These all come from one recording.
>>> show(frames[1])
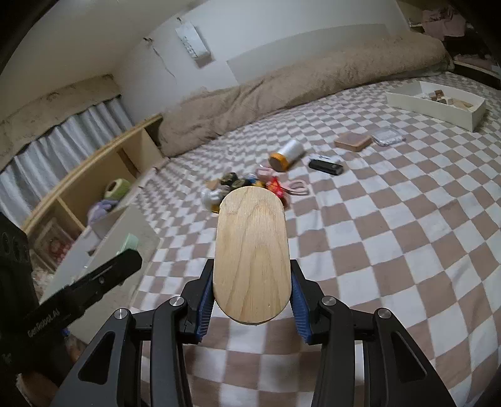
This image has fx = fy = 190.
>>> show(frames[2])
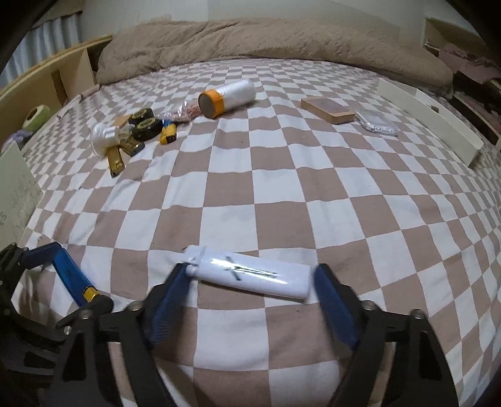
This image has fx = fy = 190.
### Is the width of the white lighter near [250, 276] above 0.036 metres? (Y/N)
N

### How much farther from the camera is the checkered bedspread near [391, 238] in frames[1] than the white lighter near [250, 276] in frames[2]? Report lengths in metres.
0.072 metres

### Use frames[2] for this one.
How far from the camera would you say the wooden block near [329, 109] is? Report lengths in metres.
0.242 metres

